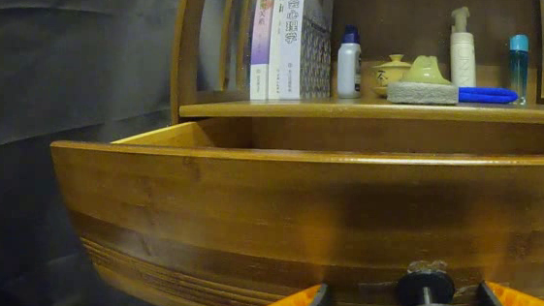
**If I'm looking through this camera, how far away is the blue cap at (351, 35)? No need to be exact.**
The blue cap at (351, 35) sits about 475 mm away.

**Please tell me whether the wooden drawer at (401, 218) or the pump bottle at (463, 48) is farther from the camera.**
That's the pump bottle.

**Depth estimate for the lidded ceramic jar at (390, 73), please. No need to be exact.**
About 458 mm from the camera.

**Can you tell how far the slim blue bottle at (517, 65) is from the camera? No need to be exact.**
Estimated at 396 mm.

